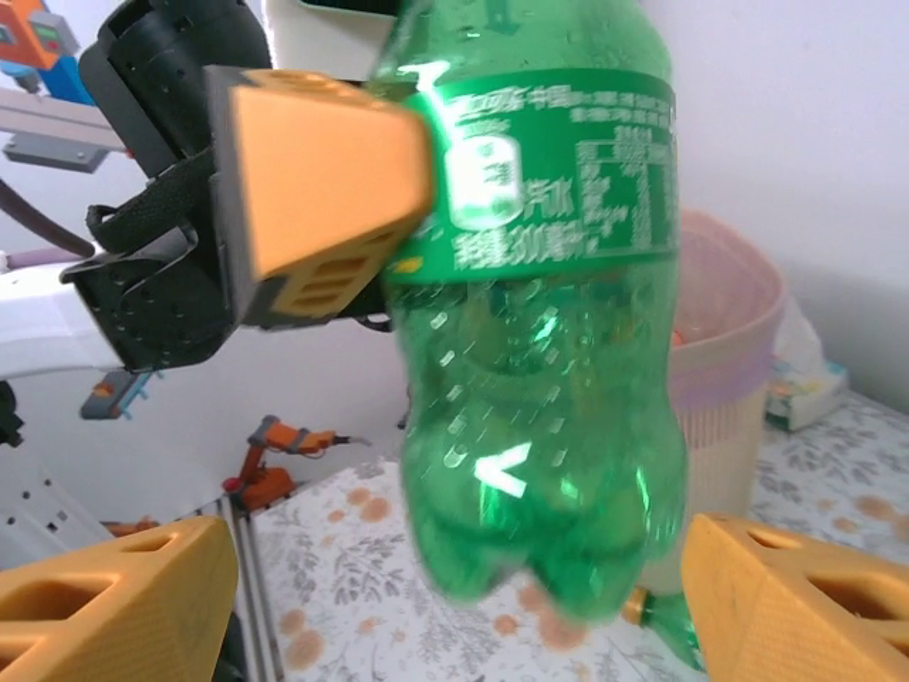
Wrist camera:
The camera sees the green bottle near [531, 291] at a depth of 0.092 m.
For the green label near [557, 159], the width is 0.041 m.
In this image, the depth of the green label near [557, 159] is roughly 0.087 m.
